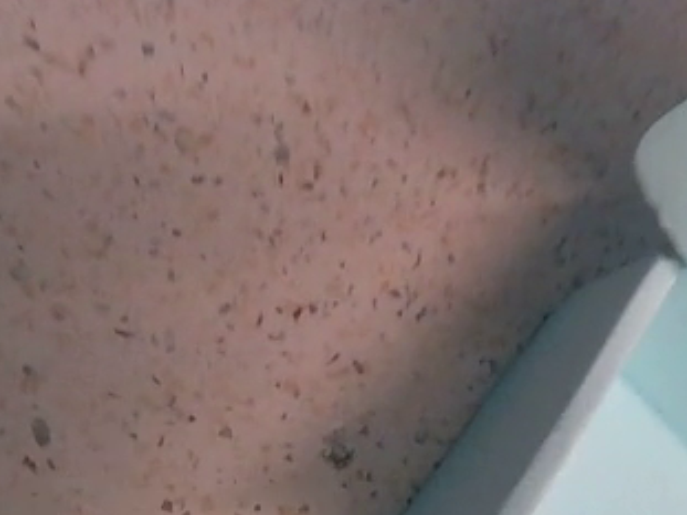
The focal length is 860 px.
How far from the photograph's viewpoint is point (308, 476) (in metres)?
0.187

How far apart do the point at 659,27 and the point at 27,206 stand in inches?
7.73

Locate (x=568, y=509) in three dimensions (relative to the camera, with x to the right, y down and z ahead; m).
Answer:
(0.056, 0.062, 0.207)

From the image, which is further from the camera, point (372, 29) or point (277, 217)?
point (372, 29)

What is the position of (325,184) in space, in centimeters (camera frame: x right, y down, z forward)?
(-0.4, -1.7, 21.2)

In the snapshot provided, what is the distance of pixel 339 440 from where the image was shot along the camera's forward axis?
19.2 centimetres

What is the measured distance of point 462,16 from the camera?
245 mm

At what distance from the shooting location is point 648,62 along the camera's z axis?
0.266 meters

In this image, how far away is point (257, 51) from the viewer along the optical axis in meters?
0.217

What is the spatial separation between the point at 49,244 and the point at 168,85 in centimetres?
4.8

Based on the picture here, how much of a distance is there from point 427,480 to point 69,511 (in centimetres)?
8.0

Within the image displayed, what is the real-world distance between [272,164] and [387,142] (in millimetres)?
32

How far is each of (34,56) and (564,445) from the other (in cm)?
14.1

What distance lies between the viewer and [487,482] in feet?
0.557

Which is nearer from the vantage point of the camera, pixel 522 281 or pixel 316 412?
pixel 316 412

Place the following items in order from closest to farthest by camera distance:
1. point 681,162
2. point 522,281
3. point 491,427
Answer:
point 681,162
point 491,427
point 522,281

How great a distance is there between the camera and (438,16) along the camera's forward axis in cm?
24.1

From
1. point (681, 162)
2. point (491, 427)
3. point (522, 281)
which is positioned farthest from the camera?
point (522, 281)

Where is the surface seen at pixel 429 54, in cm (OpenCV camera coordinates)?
(2.3, -5.4, 23.6)

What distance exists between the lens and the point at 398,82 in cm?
22.9

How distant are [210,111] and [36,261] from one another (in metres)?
0.055

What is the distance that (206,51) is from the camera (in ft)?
0.693
